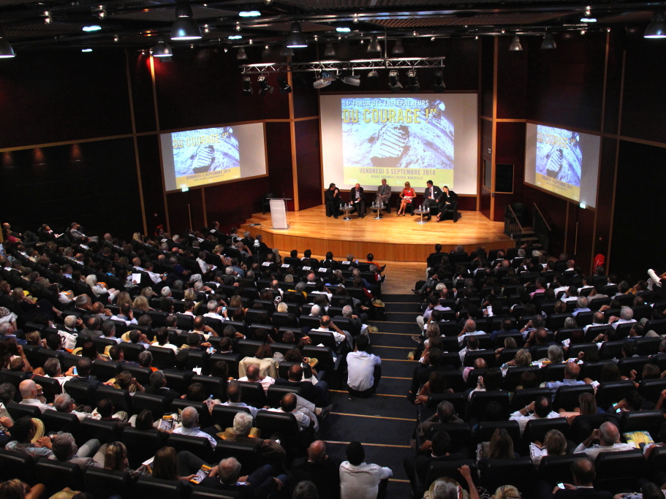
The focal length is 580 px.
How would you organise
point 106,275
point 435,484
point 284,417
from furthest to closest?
point 106,275
point 284,417
point 435,484

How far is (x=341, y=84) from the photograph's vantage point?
17328mm

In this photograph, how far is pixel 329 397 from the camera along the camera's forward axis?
695 cm

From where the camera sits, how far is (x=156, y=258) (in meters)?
11.7

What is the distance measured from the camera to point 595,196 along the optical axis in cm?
1180

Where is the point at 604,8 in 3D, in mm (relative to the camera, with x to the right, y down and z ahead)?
(3423, -3044, 7238)

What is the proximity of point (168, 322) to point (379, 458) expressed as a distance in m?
3.25

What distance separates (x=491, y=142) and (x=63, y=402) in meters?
12.8

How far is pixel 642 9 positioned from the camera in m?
7.13

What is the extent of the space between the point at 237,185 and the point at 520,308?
1110 centimetres

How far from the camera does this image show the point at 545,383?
225 inches

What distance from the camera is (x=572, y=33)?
12.4m

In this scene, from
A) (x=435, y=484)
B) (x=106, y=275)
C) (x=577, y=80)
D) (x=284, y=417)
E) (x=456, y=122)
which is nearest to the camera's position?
(x=435, y=484)

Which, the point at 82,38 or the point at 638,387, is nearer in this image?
the point at 638,387

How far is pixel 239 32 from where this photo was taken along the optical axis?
38.0ft

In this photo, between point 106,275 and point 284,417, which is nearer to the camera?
point 284,417

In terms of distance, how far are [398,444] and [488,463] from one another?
195 centimetres

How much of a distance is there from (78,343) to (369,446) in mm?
3686

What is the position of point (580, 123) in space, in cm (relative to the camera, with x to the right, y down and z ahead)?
(529, -271, 1229)

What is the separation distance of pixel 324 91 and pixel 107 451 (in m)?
14.7

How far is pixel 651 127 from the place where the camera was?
9977 millimetres

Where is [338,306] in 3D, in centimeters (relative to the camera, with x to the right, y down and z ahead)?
(9, 85, 867)
